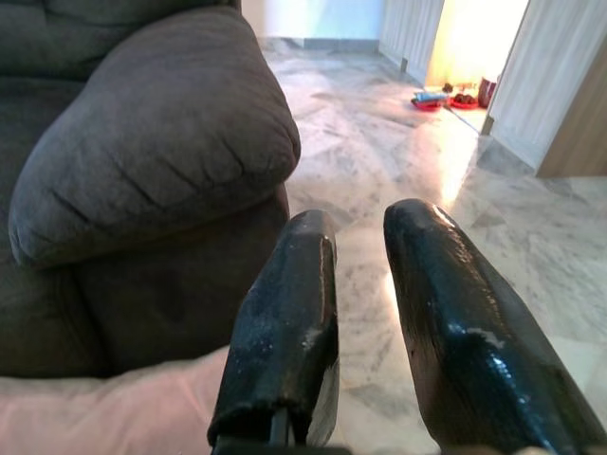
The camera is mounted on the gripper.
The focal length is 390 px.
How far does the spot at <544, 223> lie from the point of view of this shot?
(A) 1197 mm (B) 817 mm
A
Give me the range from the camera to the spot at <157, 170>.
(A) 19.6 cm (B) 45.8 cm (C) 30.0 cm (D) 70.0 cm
C
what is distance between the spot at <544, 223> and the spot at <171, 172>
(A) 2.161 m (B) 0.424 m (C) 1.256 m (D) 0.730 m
C
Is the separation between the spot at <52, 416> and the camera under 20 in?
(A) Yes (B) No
A
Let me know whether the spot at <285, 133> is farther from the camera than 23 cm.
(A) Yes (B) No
A
